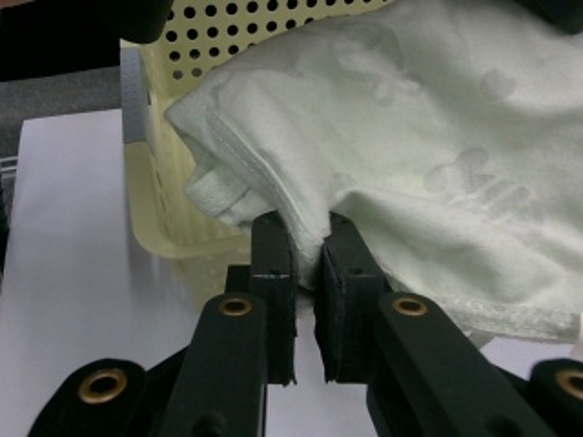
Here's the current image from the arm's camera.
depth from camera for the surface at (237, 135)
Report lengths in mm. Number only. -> 90
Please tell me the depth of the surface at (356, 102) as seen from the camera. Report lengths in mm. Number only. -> 96
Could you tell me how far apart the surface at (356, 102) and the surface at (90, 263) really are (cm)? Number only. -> 20.0
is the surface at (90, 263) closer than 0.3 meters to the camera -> Yep.
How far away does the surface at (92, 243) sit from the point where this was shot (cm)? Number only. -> 23.9
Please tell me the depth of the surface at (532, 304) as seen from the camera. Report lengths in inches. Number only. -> 3.5
